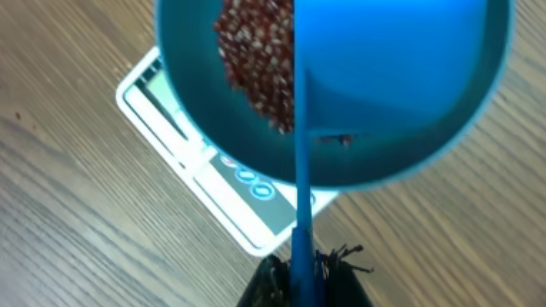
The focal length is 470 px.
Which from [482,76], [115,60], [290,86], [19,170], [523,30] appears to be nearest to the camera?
[482,76]

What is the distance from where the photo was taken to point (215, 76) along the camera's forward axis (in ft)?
0.843

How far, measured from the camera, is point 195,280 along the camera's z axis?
34.4 cm

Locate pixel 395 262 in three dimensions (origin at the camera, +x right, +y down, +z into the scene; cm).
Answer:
(8.4, 7.4, 31.7)

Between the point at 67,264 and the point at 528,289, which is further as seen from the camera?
the point at 67,264

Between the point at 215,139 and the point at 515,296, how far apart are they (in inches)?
9.05

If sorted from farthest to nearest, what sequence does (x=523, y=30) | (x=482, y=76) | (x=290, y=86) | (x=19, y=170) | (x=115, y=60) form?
(x=19, y=170) > (x=115, y=60) > (x=523, y=30) > (x=290, y=86) > (x=482, y=76)

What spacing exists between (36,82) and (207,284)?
0.192 metres

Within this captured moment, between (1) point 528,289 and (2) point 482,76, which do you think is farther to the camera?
(1) point 528,289

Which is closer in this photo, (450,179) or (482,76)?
(482,76)

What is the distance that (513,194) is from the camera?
0.297 metres

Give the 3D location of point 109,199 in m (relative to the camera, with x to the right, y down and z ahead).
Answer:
(-0.116, 0.032, 0.350)

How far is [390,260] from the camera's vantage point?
1.040 feet

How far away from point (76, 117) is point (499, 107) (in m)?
0.296

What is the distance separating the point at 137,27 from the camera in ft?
1.091

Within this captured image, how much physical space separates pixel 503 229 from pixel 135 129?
0.867ft

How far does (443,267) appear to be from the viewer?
311 millimetres

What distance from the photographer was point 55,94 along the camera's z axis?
0.349m

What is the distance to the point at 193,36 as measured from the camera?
0.810 ft

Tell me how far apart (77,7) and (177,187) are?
5.83 inches

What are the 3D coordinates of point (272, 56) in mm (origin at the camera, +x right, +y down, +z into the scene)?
(0, -55, 259)

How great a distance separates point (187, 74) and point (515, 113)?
211mm

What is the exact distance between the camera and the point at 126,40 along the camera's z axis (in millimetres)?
335
